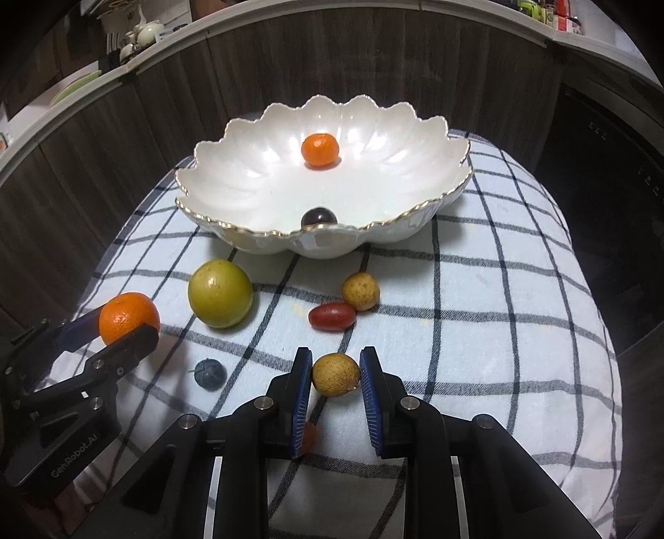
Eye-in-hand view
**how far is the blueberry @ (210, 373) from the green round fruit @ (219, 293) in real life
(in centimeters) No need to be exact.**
Straight line: 5 cm.

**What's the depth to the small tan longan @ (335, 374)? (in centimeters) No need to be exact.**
The depth is 11 cm.

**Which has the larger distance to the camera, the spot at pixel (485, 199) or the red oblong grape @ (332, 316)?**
The spot at pixel (485, 199), by depth.

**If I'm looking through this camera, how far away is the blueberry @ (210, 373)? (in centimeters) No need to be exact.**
It's 15 cm away.

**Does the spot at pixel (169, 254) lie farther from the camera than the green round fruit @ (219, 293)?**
Yep

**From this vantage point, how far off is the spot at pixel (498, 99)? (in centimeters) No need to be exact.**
Around 45 cm.

